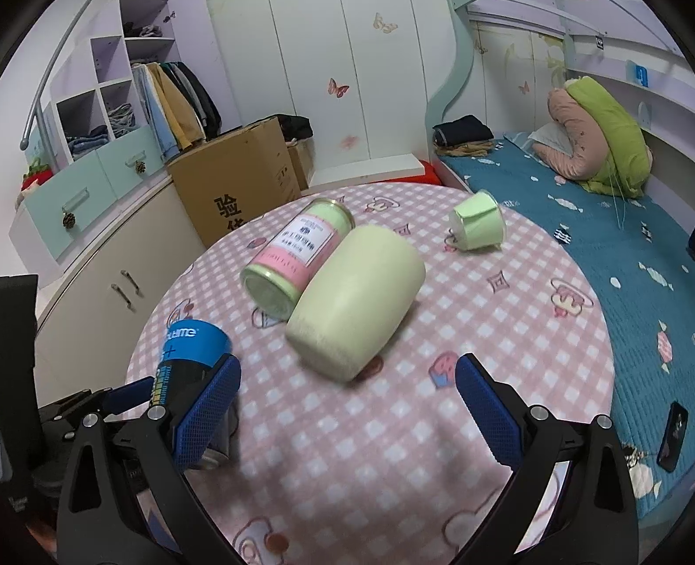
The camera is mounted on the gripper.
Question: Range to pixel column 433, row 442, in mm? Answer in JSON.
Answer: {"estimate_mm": 152}

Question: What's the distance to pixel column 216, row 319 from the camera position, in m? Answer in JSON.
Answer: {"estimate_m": 0.290}

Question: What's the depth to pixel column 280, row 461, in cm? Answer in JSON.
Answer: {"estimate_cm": 16.1}

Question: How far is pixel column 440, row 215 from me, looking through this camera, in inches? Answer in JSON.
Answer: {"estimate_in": 13.9}

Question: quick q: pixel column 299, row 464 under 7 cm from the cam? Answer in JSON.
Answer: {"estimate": false}

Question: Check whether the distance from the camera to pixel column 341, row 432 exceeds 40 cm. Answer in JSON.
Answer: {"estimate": false}

